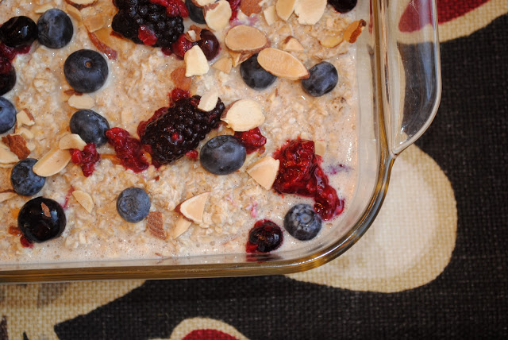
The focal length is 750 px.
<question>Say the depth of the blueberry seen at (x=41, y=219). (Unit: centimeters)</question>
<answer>Roughly 21.8 cm.</answer>
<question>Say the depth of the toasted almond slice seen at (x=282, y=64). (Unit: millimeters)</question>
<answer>Roughly 226 mm.</answer>
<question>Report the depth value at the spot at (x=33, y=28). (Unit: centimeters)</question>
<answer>Roughly 22.7 cm.</answer>
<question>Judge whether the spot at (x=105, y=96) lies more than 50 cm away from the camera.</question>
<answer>No.</answer>
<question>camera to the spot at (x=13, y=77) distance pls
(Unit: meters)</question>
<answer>Roughly 0.230 m.</answer>
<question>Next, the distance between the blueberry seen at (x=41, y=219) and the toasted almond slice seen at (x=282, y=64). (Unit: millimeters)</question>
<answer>Roughly 84 mm.</answer>
